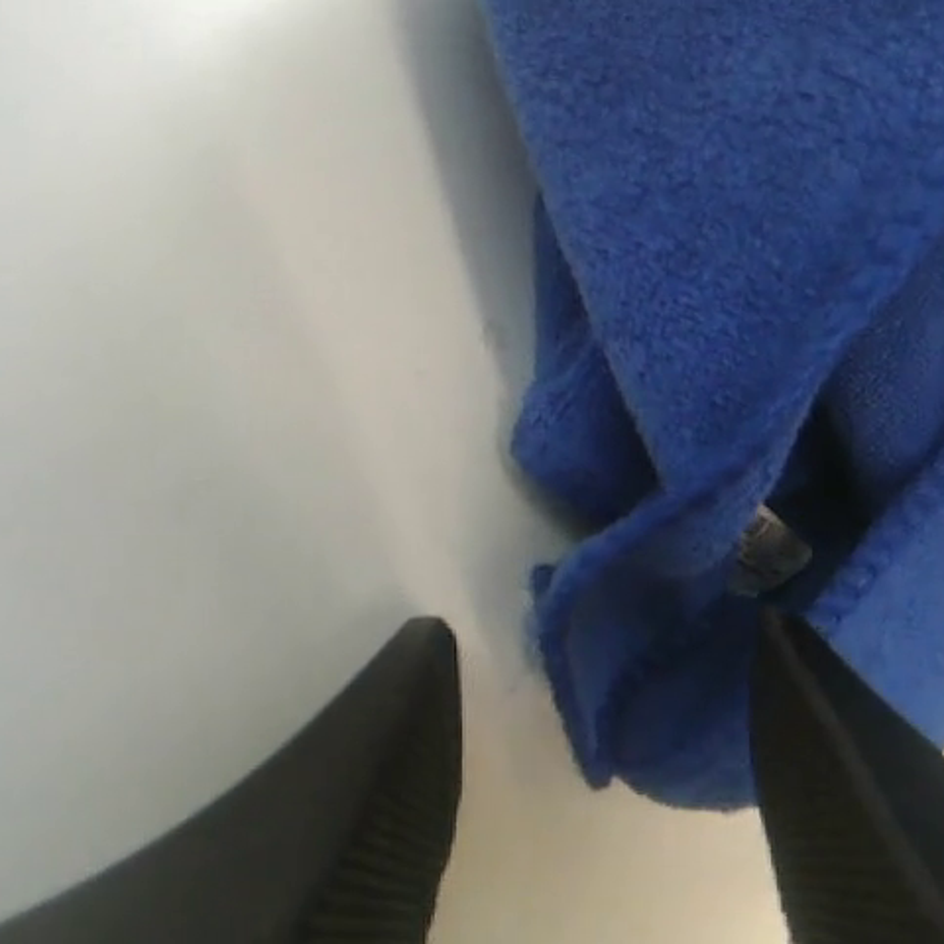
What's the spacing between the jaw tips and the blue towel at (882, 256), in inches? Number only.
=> 2.4
